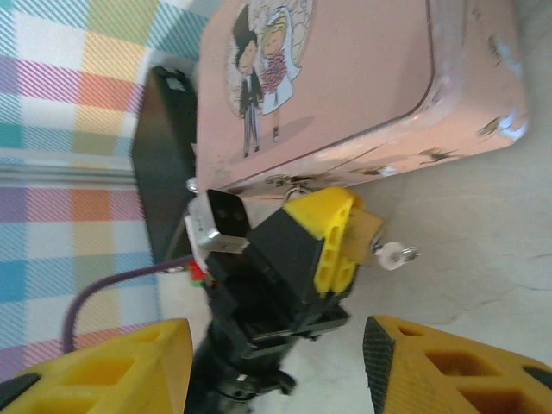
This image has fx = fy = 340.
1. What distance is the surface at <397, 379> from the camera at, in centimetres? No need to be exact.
It's roughly 7 centimetres from the lens.
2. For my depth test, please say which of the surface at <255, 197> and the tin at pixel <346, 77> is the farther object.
The surface at <255, 197> is further away.
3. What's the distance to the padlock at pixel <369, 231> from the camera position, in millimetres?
The depth is 191 millimetres.
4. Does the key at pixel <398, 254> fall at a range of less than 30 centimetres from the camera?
Yep.
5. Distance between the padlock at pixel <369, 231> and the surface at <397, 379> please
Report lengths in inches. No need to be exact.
roughly 5 inches
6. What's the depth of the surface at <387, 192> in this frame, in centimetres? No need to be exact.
Looks like 26 centimetres.
